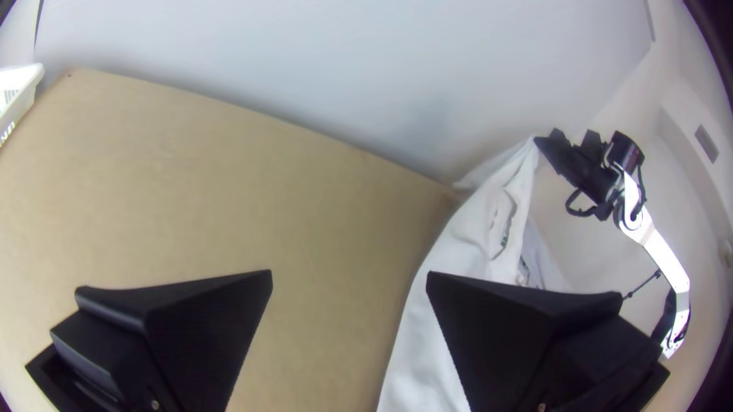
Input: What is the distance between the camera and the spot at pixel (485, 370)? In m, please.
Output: The spot at pixel (485, 370) sits about 0.061 m away.
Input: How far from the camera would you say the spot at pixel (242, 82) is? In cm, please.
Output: 50.4 cm or so.
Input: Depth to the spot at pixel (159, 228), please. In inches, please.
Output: Roughly 8.1 in.
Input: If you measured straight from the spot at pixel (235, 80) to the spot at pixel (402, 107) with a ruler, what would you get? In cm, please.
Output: I get 40.8 cm.
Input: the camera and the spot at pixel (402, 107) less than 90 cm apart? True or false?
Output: True
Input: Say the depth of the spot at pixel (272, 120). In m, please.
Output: Roughly 0.403 m.
